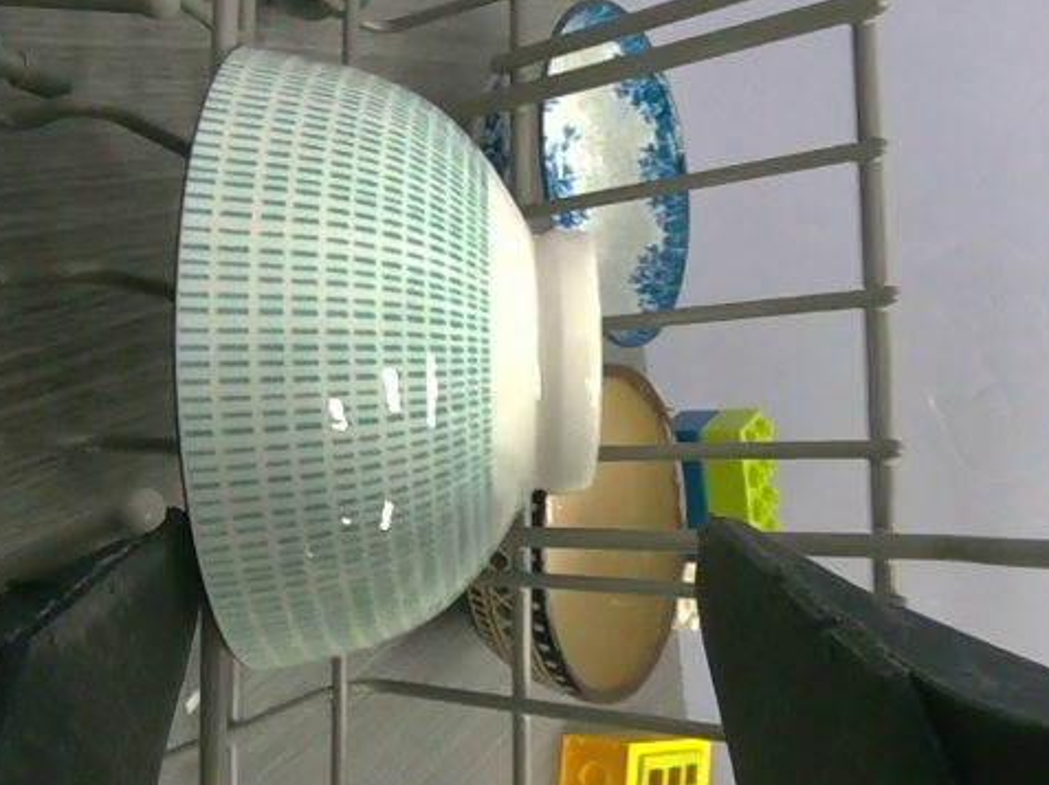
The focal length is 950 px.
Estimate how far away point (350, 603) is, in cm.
13.9
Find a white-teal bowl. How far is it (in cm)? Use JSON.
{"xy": [388, 330], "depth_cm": 13.0}
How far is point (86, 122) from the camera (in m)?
0.222
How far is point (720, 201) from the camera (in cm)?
46.5
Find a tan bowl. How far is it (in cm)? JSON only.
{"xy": [601, 632], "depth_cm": 31.8}
